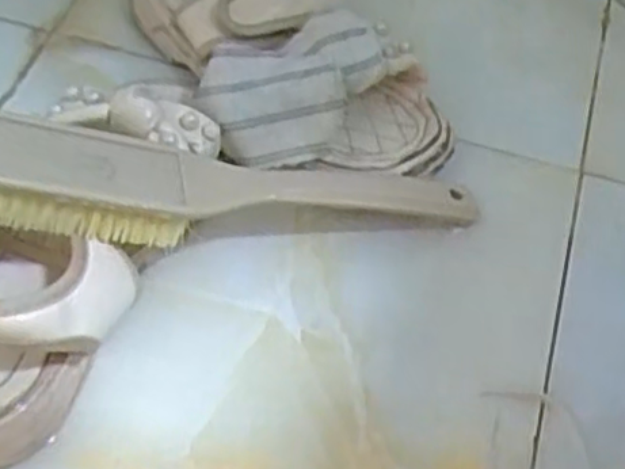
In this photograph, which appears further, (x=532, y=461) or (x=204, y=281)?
(x=204, y=281)

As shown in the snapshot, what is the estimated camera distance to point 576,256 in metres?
0.426

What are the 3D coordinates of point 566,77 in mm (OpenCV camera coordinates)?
(145, -89, 492)

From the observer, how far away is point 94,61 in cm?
47.8

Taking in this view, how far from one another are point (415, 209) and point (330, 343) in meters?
0.075

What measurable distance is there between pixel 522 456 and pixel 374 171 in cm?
14.7

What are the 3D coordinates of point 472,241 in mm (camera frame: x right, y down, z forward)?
(78, 4, 420)

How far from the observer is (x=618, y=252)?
0.427 meters

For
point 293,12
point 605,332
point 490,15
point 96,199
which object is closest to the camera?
point 96,199

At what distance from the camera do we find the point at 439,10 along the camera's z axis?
1.660 feet

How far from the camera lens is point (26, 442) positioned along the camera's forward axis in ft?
1.145

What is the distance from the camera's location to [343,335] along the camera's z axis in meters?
0.392

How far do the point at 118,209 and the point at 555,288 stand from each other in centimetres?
20.6

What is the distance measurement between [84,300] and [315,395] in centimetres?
10.5

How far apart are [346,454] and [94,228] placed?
0.457 feet

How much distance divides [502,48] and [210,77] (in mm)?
180

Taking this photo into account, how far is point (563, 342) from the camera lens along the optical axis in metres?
0.396

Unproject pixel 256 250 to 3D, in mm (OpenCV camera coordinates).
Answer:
(-27, 7, 419)

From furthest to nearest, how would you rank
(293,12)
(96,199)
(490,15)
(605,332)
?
(490,15), (293,12), (605,332), (96,199)

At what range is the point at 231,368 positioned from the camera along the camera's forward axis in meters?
0.380

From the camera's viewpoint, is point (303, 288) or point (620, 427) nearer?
point (620, 427)

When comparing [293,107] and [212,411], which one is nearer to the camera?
[212,411]

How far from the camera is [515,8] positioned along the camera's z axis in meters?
0.515
